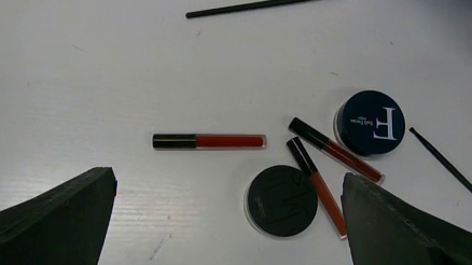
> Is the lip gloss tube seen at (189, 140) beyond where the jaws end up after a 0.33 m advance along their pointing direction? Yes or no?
No.
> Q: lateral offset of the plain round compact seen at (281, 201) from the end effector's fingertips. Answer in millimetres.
Right: 39 mm.
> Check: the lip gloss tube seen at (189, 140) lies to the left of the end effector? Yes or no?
Yes.
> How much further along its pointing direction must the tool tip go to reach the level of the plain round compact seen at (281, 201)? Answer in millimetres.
104 mm.
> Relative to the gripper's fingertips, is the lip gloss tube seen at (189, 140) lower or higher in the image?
Higher.
